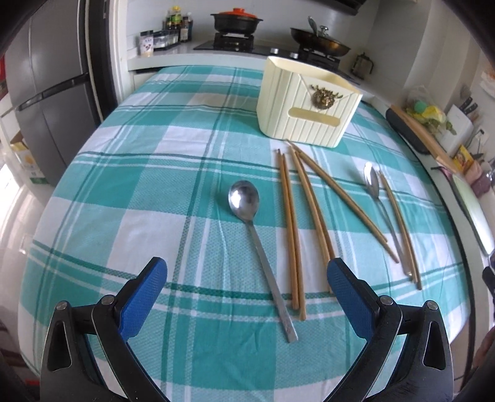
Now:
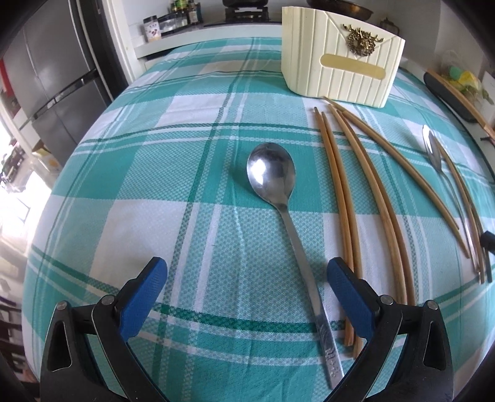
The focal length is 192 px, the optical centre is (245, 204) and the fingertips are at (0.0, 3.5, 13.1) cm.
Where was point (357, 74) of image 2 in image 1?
[316, 123]
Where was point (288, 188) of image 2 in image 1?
[254, 210]
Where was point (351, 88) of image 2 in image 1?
[310, 133]
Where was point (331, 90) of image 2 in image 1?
[294, 134]
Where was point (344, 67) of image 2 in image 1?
[306, 117]
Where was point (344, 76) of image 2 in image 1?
[305, 124]
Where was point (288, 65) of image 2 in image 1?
[262, 111]
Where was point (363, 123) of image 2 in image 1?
[313, 163]
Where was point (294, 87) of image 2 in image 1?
[265, 130]
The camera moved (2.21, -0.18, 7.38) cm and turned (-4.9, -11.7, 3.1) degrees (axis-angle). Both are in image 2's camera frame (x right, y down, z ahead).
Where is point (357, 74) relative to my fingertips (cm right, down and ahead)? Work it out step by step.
Match in image 1: (316, 123)
Lens distortion: too large to triangulate
Estimated depth ≈ 17.1 cm
Right of the camera ≈ 14.4 cm
Down from the camera ≈ -16.7 cm
Offset = (right, down, depth) − fingertips = (14.4, -16.7, 17.1) − (0.0, 3.5, 13.1) = (14.4, -20.2, 4.0) cm
Would the fingertips close on that exact spot? no
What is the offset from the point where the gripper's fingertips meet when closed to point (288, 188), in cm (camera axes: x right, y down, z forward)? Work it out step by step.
Match in image 1: (254, 210)
Lens distortion: small
With the camera's turn undone = (254, 210) rotated by (4.9, 11.7, -3.1) degrees = (294, 192)
Shift in x = 294 − 288 = 6 px, too small to triangulate
Estimated depth ≈ 13.2 cm
Right of the camera = (x − centre x) × depth ÷ focal length = (288 − 245) × 13.2 ÷ 192 = 3.0 cm
Down from the camera = (y − centre y) × depth ÷ focal length = (188 − 204) × 13.2 ÷ 192 = -1.1 cm
Offset = (right, down, depth) − fingertips = (3.0, -1.1, 13.2) − (0.0, 3.5, 13.1) = (3.0, -4.6, 0.1) cm
Would the fingertips close on that exact spot? no
